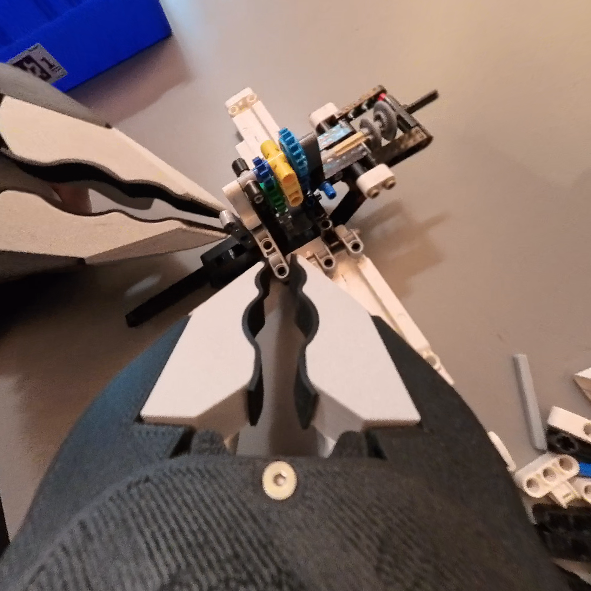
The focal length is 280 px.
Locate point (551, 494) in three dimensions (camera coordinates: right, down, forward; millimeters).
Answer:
(102, 79, 122)

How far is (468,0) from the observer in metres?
0.214

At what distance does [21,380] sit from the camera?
189 mm

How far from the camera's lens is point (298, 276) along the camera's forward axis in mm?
121

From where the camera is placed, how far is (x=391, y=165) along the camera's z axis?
13.8cm

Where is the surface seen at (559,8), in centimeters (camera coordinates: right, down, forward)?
(18.1, -19.8, 19.6)

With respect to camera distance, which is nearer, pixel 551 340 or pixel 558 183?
pixel 551 340

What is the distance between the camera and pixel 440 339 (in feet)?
0.498

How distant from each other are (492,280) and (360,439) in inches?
5.36

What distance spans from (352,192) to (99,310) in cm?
18.7

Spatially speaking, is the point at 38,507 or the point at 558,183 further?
the point at 558,183

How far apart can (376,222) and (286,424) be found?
12.9 centimetres

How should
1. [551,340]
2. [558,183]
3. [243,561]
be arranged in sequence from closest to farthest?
[243,561] < [551,340] < [558,183]

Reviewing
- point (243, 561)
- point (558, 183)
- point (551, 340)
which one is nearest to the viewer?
point (243, 561)

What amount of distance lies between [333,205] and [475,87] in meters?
0.127

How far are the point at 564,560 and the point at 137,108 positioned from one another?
1.310 ft

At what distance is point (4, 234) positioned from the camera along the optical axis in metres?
0.110

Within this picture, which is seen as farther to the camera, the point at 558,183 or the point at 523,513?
the point at 558,183

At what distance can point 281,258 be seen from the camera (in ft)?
0.471

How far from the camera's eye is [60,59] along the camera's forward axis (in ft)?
0.828

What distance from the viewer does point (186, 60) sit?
0.846ft

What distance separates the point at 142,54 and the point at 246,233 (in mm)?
285

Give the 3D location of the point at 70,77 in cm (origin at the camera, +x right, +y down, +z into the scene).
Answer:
(-23.1, -22.4, 26.9)
